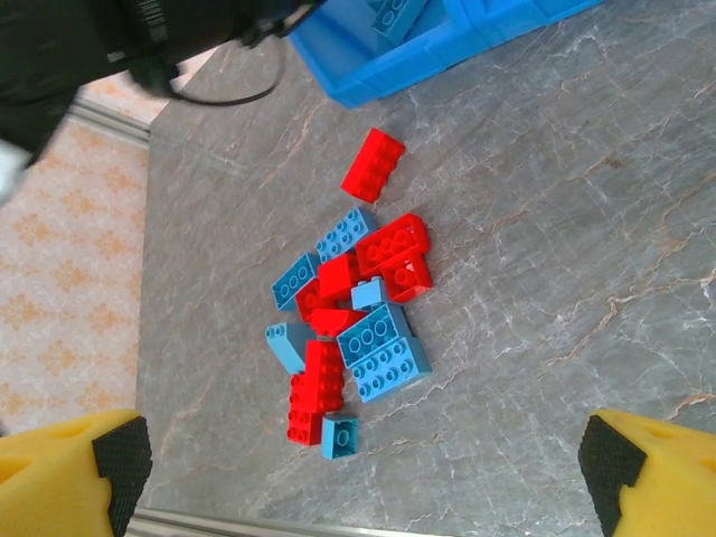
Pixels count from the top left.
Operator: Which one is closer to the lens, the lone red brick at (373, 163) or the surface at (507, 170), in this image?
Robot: The surface at (507, 170).
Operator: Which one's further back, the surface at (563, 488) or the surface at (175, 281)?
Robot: The surface at (175, 281).
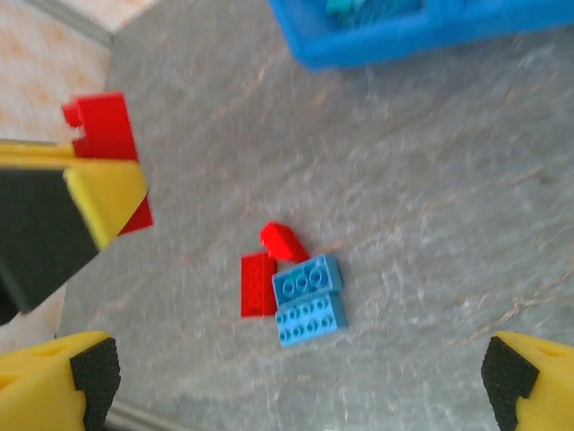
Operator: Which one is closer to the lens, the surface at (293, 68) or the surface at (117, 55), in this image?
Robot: The surface at (293, 68).
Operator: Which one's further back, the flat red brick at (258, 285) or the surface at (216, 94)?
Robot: The surface at (216, 94).
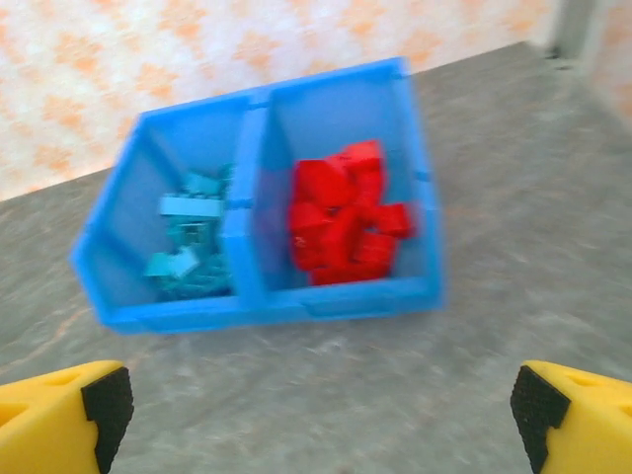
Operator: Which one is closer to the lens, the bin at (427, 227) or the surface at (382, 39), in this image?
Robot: The bin at (427, 227).
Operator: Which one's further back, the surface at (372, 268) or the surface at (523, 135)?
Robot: The surface at (523, 135).
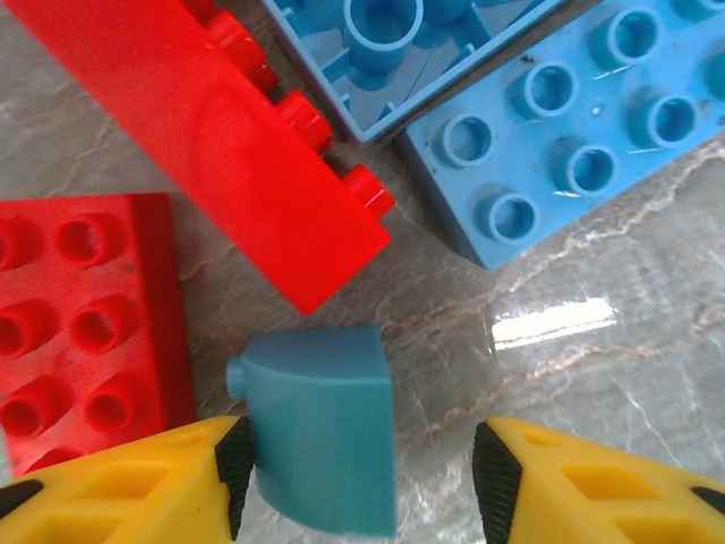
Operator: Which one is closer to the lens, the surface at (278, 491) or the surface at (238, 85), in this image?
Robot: The surface at (238, 85).
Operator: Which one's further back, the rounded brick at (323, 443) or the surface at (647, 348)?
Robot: The surface at (647, 348).
